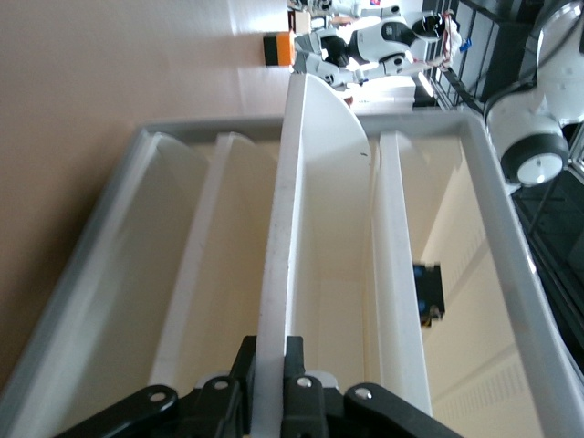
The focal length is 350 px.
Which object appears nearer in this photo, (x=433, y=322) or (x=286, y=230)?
(x=286, y=230)

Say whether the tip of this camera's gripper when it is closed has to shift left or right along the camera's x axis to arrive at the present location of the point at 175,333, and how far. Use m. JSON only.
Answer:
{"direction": "left", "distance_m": 0.058}

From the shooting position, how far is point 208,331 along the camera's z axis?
0.759 ft

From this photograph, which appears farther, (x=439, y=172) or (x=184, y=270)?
(x=439, y=172)

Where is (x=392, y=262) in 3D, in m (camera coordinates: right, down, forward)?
(0.061, 0.024, 0.219)

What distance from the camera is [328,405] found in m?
0.112

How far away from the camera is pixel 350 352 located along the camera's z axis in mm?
342

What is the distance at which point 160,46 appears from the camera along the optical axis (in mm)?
351

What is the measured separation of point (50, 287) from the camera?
219 millimetres

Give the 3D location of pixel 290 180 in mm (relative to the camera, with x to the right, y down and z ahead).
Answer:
(-2, -23, 188)

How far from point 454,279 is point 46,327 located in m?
0.285

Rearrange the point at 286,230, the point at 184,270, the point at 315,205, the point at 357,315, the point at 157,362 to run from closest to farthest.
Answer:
the point at 286,230 → the point at 157,362 → the point at 184,270 → the point at 315,205 → the point at 357,315

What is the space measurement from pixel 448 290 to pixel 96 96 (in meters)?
0.313

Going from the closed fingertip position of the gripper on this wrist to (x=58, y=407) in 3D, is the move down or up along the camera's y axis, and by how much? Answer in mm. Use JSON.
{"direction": "down", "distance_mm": 43}

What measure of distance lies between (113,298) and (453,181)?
0.912 ft

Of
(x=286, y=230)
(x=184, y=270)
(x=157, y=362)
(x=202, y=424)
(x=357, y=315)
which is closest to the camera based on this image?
(x=202, y=424)

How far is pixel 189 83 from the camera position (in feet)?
1.394

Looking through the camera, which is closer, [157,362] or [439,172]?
[157,362]

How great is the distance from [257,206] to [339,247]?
87 mm

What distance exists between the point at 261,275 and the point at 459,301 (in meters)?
0.175

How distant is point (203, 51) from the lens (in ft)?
1.525

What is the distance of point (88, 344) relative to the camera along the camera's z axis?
222 millimetres

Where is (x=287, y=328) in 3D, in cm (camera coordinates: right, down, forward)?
(-0.3, 4.6, 15.4)

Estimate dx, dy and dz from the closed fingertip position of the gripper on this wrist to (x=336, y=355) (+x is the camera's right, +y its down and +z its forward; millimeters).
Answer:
(50, 66, 177)

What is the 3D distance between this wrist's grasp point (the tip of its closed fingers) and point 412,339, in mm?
79

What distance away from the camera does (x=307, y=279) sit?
0.890 feet

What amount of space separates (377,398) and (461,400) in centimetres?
18.4
